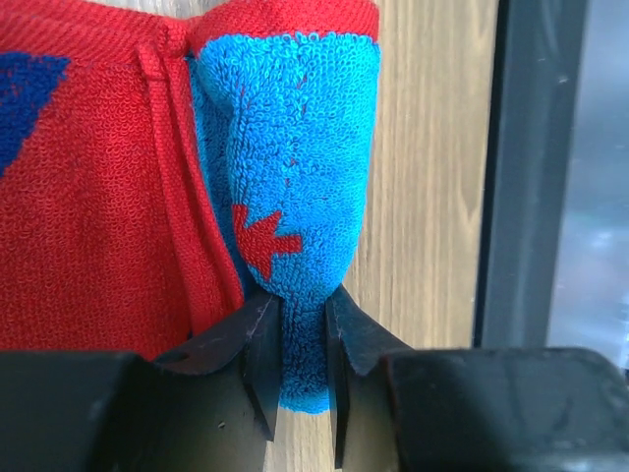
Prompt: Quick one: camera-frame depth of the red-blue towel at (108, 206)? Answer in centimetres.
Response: The scene depth at the red-blue towel at (108, 206) is 11.1 centimetres.

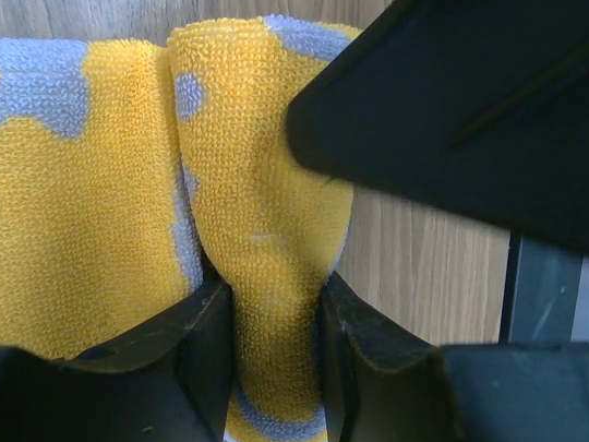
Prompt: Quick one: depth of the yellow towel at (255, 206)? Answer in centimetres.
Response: The scene depth at the yellow towel at (255, 206) is 11.2 centimetres.

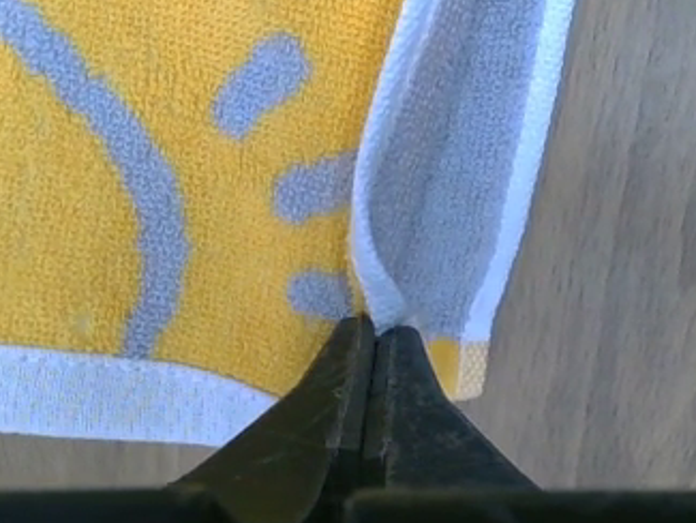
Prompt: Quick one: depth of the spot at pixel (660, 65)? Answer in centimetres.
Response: The scene depth at the spot at pixel (660, 65) is 14.8 centimetres.

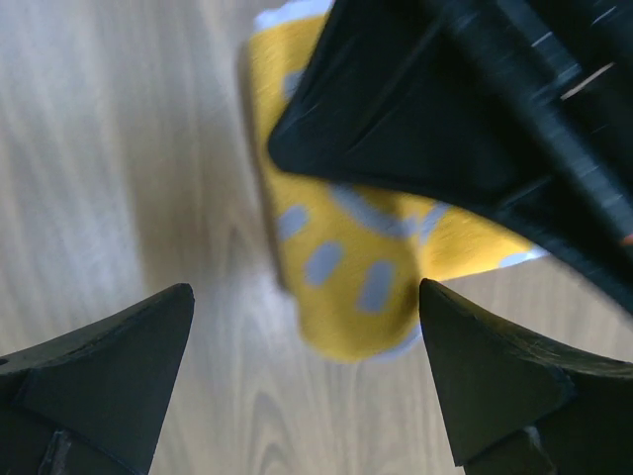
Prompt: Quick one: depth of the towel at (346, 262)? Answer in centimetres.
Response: The scene depth at the towel at (346, 262) is 15.3 centimetres.

